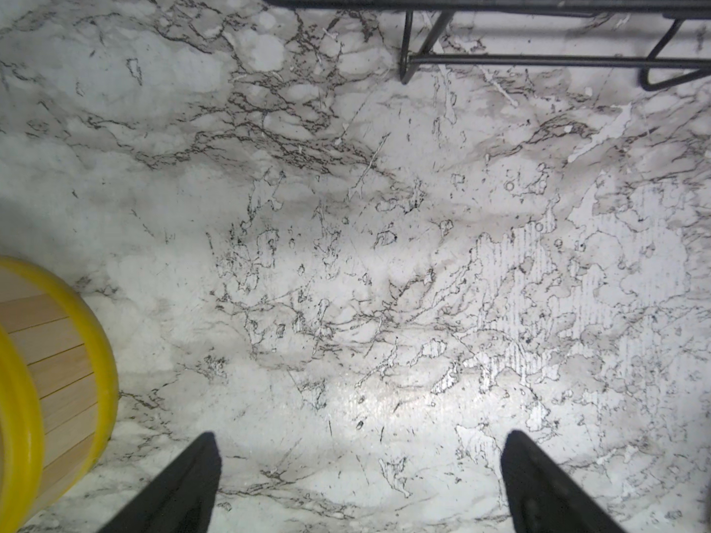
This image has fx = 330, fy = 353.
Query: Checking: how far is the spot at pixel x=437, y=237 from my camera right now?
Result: 21.1 centimeters.
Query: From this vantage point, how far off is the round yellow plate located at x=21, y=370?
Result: 16.9 centimeters.
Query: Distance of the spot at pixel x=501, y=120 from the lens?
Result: 20.3 centimeters.
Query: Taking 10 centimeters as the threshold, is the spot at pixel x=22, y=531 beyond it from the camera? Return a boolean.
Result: True
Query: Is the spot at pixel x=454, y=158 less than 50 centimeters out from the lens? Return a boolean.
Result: True
